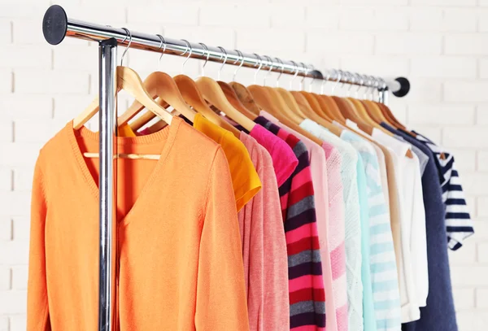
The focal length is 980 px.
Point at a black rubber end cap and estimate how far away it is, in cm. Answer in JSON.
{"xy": [54, 24], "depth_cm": 202.8}
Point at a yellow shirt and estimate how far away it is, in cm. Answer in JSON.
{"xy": [233, 154], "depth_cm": 223.5}
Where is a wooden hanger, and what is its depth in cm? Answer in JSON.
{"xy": [193, 102], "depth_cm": 243.4}
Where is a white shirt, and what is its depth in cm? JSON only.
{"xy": [410, 228], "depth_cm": 284.4}
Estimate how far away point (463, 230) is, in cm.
300.0
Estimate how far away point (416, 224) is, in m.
2.84
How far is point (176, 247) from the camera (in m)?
2.19
